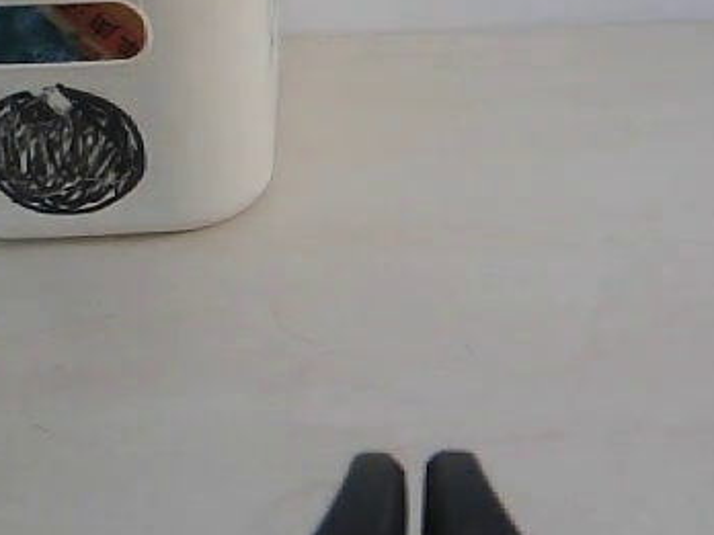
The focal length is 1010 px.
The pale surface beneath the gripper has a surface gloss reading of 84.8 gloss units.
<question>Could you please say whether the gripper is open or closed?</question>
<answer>The gripper is nearly closed, with only a narrow gap between its fingers.</answer>
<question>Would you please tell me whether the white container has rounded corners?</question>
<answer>Yes, it does.</answer>
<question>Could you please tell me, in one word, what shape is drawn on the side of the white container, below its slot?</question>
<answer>Circle</answer>
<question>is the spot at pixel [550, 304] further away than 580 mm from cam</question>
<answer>no</answer>
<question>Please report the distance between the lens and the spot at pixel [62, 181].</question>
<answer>462 mm, roughly.</answer>
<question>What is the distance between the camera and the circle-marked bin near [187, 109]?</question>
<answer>Close to 443 mm.</answer>
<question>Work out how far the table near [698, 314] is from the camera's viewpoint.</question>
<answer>Approximately 420 mm.</answer>
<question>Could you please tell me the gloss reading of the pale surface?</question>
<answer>84.8 gloss units</answer>
